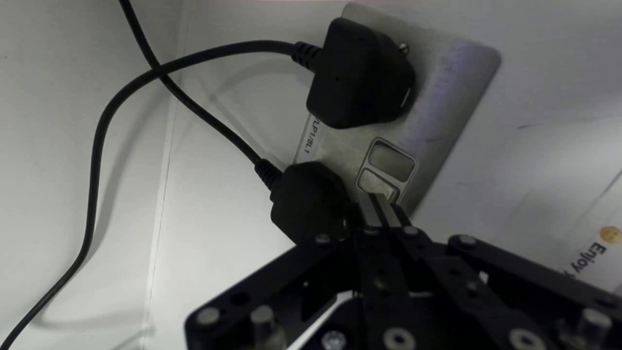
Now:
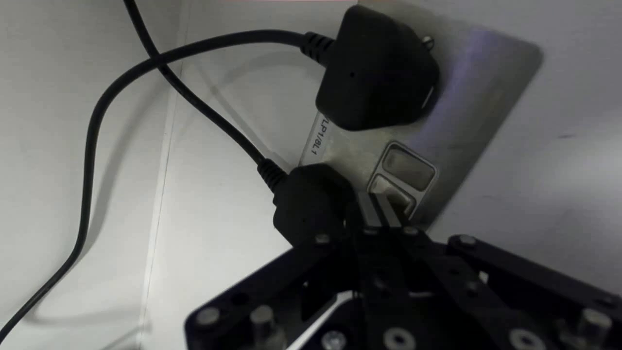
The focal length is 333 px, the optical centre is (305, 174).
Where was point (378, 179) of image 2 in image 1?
[365, 173]
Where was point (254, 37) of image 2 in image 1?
[249, 47]
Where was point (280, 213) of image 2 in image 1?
[277, 209]
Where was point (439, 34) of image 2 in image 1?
[413, 41]
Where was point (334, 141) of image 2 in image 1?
[324, 140]
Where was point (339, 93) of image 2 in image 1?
[326, 96]
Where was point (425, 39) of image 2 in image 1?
[401, 45]
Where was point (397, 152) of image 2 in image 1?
[381, 147]
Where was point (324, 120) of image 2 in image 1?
[315, 121]
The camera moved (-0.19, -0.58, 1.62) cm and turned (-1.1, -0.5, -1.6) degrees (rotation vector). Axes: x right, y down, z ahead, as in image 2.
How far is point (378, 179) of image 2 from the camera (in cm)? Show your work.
Match in image 1: (365, 173)
Lens distortion: small
With the camera's turn undone = (365, 173) rotated by (1.1, 0.5, 1.6) degrees = (368, 168)
Shift in y = 168 - 179 = -11 px
Pixels from centre = 168 - 174 = -6 px
Depth = (focal length * move down - pixels from centre * move ahead) / shift = (333 * (-0.58) - (-6) * 1.62) / (-11) = (-193.14 - (-9.72)) / (-11) = -183.42 / (-11) = 16.7 cm
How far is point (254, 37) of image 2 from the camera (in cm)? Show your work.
Match in image 1: (249, 47)
Lens distortion: small
With the camera's turn undone = (249, 47) rotated by (1.1, 0.5, 1.6) degrees = (255, 38)
Shift in x = 255 - 254 = 1 px, too small to triangulate
Depth by eye ~ 19.5 cm
